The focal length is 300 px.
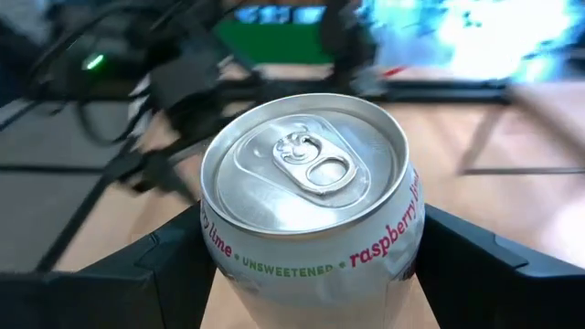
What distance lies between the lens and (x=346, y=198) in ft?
0.239

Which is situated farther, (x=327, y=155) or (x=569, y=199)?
(x=569, y=199)

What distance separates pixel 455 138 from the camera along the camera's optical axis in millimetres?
481

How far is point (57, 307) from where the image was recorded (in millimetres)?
38

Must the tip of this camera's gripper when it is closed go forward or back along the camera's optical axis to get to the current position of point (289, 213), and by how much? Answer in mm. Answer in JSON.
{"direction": "back", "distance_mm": 37}

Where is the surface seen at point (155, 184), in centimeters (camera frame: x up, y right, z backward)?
(-1.8, -11.8, -26.0)

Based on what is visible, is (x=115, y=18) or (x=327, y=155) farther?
(x=115, y=18)

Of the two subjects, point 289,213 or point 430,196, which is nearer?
point 289,213

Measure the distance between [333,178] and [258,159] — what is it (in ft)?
0.073

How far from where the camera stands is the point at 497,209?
37.0 cm

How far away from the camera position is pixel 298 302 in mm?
74

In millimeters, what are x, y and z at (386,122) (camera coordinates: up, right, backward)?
(12, 27, -85)

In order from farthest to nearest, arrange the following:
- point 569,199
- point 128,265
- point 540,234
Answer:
point 569,199
point 540,234
point 128,265

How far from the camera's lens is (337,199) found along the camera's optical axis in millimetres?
73

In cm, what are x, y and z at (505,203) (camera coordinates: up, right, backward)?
(-5.0, 27.5, -37.8)

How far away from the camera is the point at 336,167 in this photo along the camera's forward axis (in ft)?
0.258

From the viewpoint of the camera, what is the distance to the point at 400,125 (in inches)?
19.98

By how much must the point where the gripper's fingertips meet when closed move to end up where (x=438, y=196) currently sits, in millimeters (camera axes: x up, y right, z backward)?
(-24, 181, -276)

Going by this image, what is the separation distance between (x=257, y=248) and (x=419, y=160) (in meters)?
0.420

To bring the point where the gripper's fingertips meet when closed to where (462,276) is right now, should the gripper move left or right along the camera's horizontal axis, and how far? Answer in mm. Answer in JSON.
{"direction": "right", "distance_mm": 32}

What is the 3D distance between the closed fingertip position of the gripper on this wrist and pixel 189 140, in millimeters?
188

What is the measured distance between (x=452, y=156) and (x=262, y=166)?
442 millimetres

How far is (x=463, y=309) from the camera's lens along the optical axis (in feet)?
0.242

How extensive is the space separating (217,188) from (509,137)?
1.820ft

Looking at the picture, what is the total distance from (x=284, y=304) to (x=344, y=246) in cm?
2.3

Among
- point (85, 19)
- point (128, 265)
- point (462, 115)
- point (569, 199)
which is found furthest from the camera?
point (462, 115)
